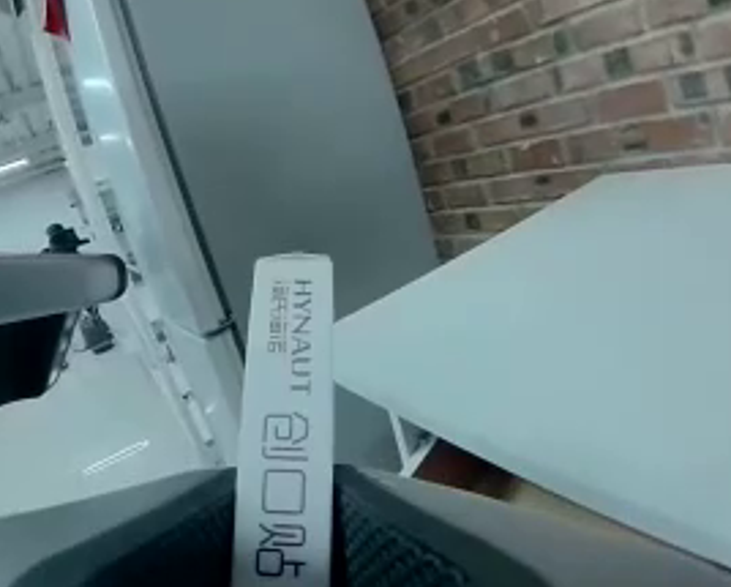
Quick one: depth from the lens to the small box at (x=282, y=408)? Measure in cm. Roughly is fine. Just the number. 10
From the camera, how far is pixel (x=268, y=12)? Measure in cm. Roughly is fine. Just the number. 63
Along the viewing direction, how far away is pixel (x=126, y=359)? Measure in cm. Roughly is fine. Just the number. 276
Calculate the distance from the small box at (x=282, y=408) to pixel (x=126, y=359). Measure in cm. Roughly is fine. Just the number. 322
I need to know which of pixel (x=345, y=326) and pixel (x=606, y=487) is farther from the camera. pixel (x=345, y=326)
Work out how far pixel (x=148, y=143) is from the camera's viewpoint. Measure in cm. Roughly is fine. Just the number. 53
